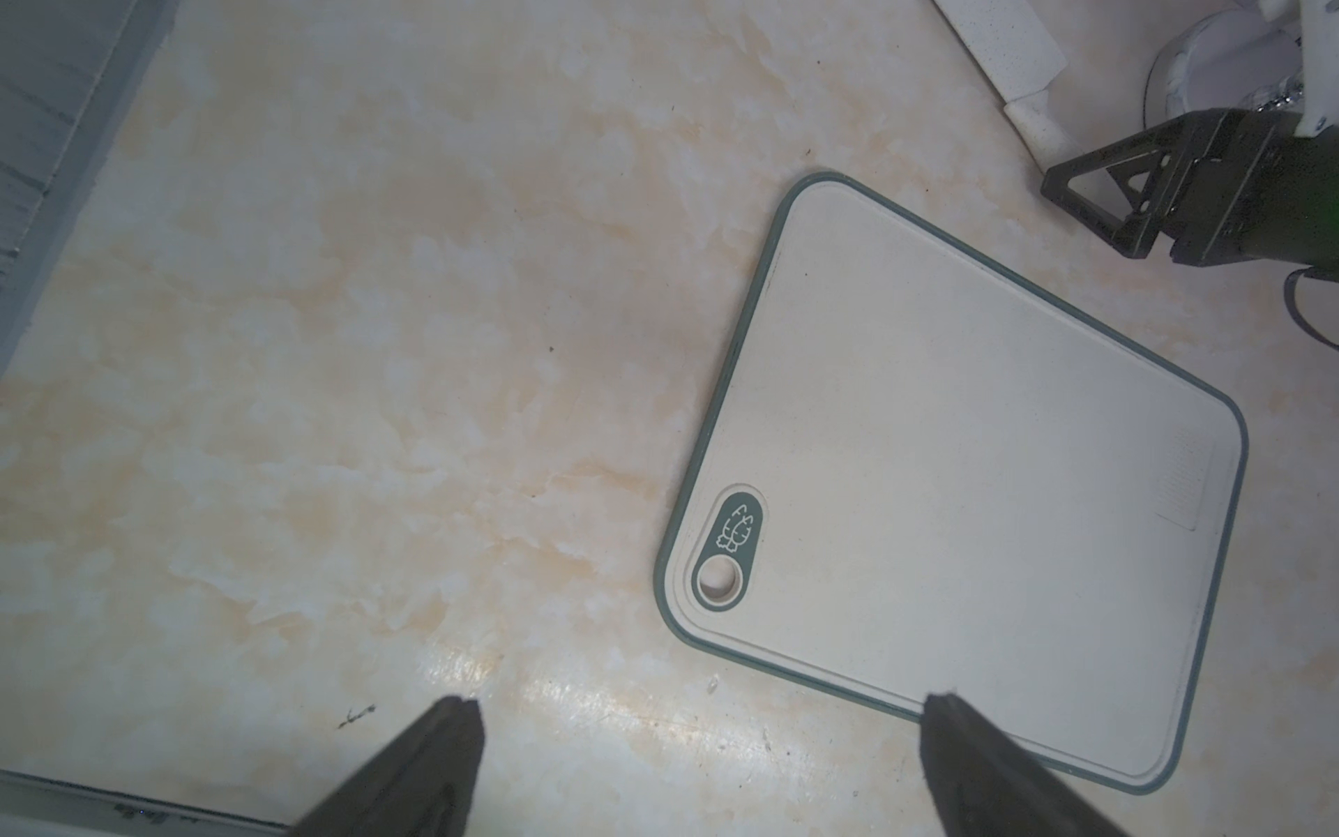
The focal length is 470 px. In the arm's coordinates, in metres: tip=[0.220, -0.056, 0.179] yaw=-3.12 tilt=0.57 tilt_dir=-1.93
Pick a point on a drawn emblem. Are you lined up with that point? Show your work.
Drawn emblem: at (736, 529)
Going straight down, the gripper lands at: (604, 542)
Error right in the image ~ 0.074 m
Error up in the image ~ 0.003 m
Image right, in the arm's axes = (cos(yaw), sin(yaw)) = (cos(-3.12), sin(-3.12)) = (-1.000, -0.022)
Image up, in the arm's axes = (-sin(yaw), cos(yaw)) = (0.022, -1.000)
Move = error right * image right + error up * image up = 0.074 * (-1.000, -0.022) + 0.003 * (0.022, -1.000) = (-0.074, -0.005) m
Target = tip + move = (0.220, -0.056) + (-0.074, -0.005) = (0.146, -0.061) m
Length of the move = sqrt((-0.074)**2 + (-0.005)**2) = 0.074 m
Lined up (within 0.02 m)? 0.074 >= 0.02, so no
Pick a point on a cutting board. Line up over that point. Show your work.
Cutting board: at (943, 470)
Going straight down, the gripper lands at: (604, 542)
Error right in the image ~ 0.214 m
Error up in the image ~ 0.033 m
Image right, in the arm's axes = (cos(yaw), sin(yaw)) = (cos(-3.12), sin(-3.12)) = (-1.000, -0.022)
Image up, in the arm's axes = (-sin(yaw), cos(yaw)) = (0.022, -1.000)
Move = error right * image right + error up * image up = 0.214 * (-1.000, -0.022) + 0.033 * (0.022, -1.000) = (-0.213, -0.038) m
Target = tip + move = (0.220, -0.056) + (-0.213, -0.038) = (0.007, -0.094) m
Length of the move = sqrt((-0.213)**2 + (-0.038)**2) = 0.216 m
Lined up already (within 0.02 m)? 0.216 >= 0.02, so no
